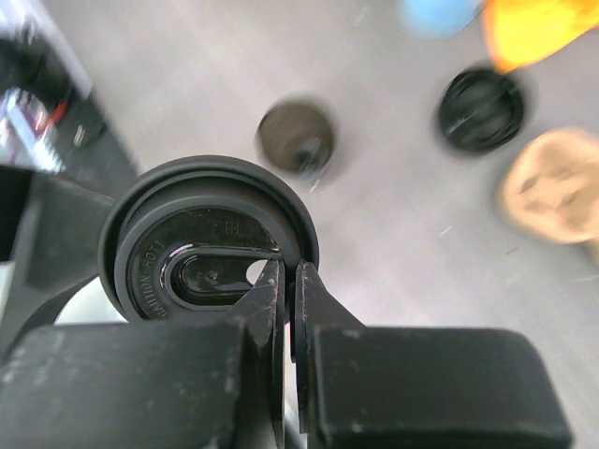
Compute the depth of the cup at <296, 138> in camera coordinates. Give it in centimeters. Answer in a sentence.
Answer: Its depth is about 38.3 centimeters.
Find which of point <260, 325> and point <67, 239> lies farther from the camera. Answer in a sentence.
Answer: Point <67, 239> is further away.
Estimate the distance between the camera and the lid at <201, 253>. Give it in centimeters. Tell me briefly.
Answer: 14.1 centimeters from the camera.
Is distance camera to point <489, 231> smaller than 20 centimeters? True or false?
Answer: false
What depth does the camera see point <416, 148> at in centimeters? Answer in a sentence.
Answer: It's 47.0 centimeters away.
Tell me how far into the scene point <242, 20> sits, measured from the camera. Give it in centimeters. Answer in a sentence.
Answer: That's 52.2 centimeters.
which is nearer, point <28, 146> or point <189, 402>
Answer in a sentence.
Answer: That would be point <189, 402>.
